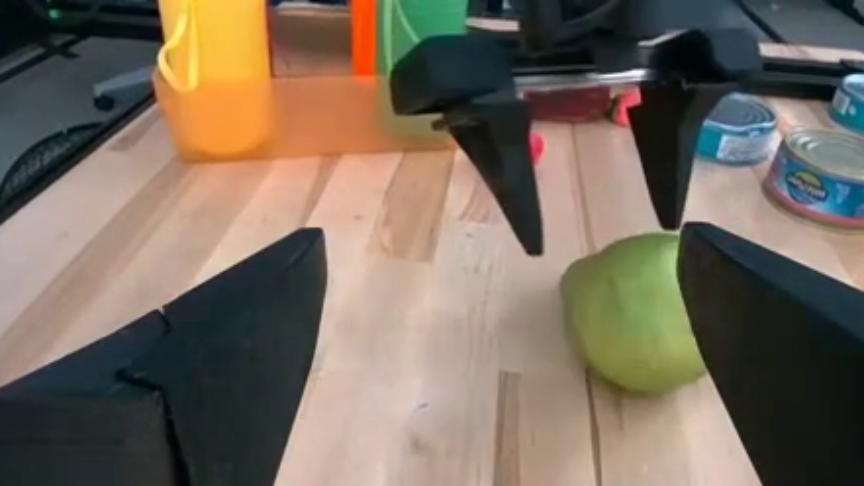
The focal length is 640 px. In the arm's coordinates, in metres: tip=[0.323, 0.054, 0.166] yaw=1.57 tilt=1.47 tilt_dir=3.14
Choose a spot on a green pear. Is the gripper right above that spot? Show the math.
Green pear: at (627, 324)
Going straight down, the gripper lands: below the image
Error right in the image ≈ 0.069 m
Error up in the image ≈ 0.133 m
Image right, in the arm's axes = (cos(yaw), sin(yaw)) = (cos(1.57), sin(1.57)) = (0.001, 1.000)
Image up, in the arm's axes = (-sin(yaw), cos(yaw)) = (-1.000, 0.001)
Move = error right · image right + error up · image up = 0.069 · (0.001, 1.000) + 0.133 · (-1.000, 0.001) = (-0.133, 0.069) m
Goal = tip + move = (0.323, 0.054) + (-0.133, 0.069) = (0.190, 0.123) m
Length of the move = √((-0.133)² + 0.069²) = 0.150 m
Lined up (within 0.02 m)? 0.150 ≥ 0.02, so no
